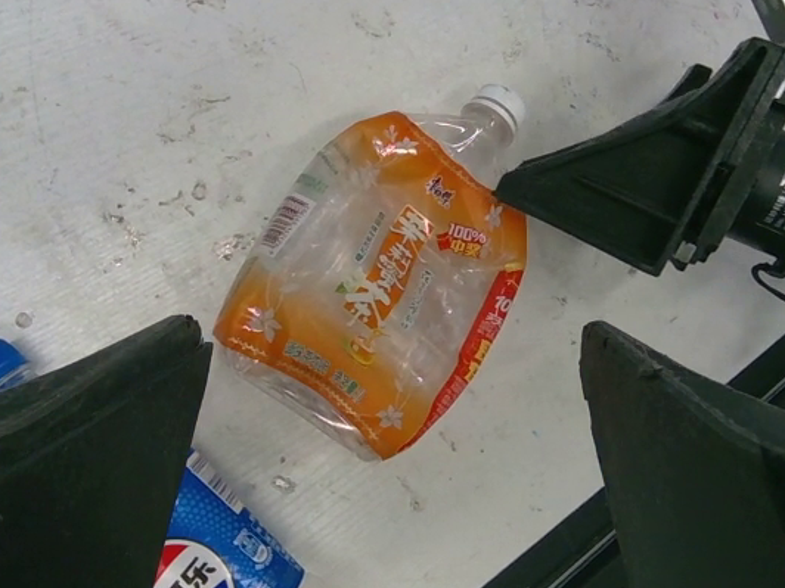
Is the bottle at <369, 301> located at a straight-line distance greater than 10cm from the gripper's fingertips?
yes
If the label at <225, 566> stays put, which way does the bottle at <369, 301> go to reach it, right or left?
left
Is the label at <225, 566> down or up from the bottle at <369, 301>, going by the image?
down
